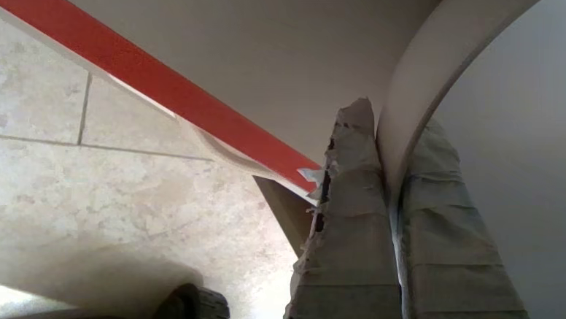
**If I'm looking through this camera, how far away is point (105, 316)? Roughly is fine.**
approximately 76 centimeters

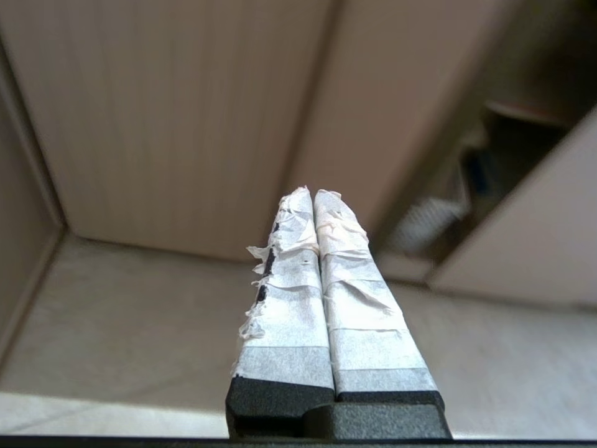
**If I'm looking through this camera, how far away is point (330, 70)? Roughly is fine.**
approximately 55 centimeters

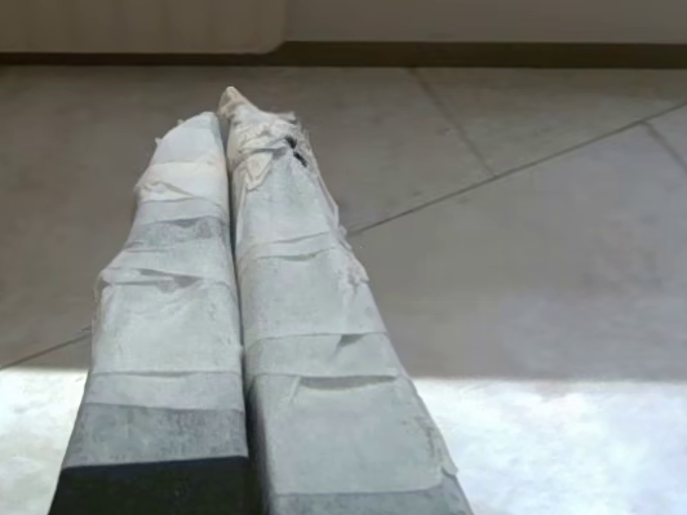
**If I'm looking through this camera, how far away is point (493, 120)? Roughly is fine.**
approximately 92 centimeters

